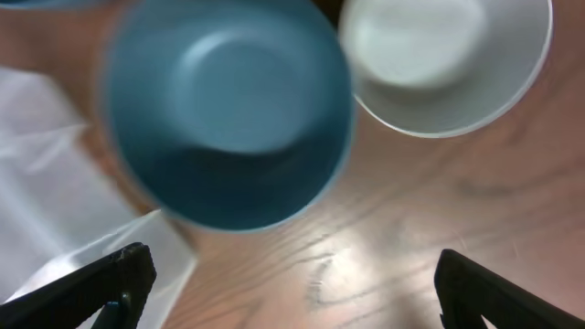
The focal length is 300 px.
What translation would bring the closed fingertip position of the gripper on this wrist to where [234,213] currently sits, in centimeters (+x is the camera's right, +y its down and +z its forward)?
(-4.1, 0.2, 12.6)

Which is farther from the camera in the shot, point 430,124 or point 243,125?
point 243,125

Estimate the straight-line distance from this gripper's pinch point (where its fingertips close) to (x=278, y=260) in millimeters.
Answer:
195

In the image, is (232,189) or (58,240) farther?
(58,240)

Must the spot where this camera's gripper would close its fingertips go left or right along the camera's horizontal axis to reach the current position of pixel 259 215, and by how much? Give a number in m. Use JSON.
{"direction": "left", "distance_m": 0.022}

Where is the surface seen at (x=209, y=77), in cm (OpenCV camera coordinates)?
(-6.7, -7.2, 24.6)

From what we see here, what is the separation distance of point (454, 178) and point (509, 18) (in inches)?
4.64

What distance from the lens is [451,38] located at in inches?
8.47

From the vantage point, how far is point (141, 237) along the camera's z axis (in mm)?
291

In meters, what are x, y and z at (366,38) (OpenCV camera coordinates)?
(0.058, -0.094, 0.222)

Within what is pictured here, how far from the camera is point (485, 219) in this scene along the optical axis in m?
0.245

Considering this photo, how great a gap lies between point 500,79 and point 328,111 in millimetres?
116

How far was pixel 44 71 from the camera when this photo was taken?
265 mm

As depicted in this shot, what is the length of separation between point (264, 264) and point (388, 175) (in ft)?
0.465

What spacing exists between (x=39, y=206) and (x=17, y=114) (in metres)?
0.091

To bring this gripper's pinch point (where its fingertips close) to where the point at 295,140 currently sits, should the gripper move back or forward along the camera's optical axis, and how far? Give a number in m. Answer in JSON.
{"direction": "forward", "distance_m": 0.154}

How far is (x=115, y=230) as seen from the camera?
0.964 ft

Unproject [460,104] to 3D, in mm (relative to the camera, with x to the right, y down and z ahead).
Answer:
(121, -42, 210)

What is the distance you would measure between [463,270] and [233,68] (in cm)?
21.6

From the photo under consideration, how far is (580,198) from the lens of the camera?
0.231 metres

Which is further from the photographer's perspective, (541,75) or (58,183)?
(58,183)

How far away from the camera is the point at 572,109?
0.217 meters

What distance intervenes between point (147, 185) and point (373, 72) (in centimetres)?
18.9

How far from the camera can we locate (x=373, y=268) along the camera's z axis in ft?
0.883

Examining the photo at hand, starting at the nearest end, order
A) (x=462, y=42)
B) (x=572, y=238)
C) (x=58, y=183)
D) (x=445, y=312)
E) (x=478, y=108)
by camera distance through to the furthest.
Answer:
(x=445, y=312) → (x=478, y=108) → (x=462, y=42) → (x=572, y=238) → (x=58, y=183)

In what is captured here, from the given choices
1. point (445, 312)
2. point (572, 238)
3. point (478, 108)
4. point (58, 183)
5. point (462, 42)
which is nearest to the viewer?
point (445, 312)

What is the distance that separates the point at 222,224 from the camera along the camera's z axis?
8.29 inches
